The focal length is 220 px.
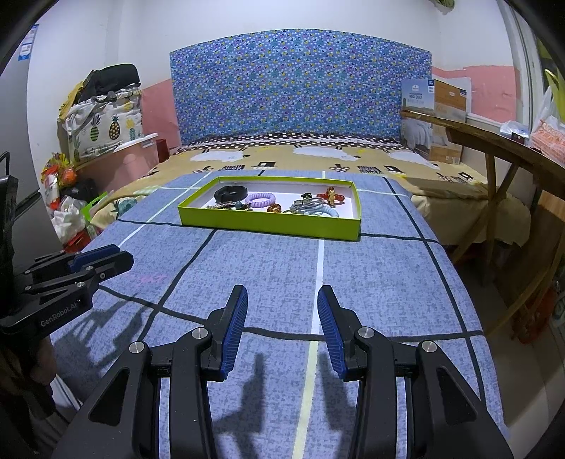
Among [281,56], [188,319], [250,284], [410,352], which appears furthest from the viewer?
[281,56]

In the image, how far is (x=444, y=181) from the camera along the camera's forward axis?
68.8 cm

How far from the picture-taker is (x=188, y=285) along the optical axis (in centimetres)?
22.1

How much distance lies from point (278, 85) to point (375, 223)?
4.507 feet

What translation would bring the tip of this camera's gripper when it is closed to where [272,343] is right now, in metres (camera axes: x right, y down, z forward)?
(-0.008, 0.051, 0.036)

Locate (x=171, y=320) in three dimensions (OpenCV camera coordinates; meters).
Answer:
(-0.105, 0.080, 0.179)

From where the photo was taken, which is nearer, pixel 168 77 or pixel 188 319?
pixel 188 319

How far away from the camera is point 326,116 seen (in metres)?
1.32

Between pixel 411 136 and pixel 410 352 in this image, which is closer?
pixel 410 352

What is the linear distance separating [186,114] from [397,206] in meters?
1.62

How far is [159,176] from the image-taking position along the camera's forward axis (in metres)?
0.82

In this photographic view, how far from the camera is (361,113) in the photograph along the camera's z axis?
4.196 ft

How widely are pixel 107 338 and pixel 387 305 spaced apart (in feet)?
0.94

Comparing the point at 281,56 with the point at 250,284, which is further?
the point at 281,56

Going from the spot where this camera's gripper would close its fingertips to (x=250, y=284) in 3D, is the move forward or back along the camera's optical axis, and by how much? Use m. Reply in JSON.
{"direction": "forward", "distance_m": 0.097}

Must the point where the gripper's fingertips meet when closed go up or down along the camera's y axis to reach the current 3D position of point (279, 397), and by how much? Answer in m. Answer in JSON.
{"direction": "down", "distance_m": 0.077}

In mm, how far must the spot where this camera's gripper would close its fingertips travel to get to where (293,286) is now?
93

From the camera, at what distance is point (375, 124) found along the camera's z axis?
1.31m

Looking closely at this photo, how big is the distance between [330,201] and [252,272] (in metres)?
0.19

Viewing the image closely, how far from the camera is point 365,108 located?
49.37 inches

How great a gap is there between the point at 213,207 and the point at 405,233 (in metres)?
0.32

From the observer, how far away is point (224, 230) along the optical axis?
1.034 feet

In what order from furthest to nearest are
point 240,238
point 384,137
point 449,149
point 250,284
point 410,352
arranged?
point 384,137 > point 449,149 > point 240,238 > point 250,284 > point 410,352

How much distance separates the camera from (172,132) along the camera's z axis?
141.6cm

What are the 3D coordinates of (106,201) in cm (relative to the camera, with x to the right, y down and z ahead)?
(-73.9, -15.2, 69.4)

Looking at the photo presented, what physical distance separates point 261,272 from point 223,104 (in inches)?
59.69

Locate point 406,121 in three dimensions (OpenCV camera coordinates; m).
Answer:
(0.868, -0.793, 1.158)
